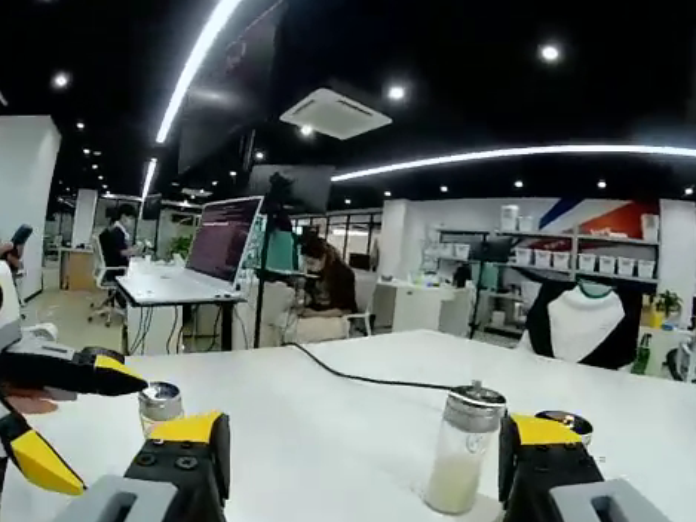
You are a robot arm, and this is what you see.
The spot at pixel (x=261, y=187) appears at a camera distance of 7 feet.
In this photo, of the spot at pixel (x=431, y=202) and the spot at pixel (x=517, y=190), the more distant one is the spot at pixel (x=431, y=202).
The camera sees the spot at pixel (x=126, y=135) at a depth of 13 feet.
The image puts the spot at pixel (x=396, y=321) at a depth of 12 feet.
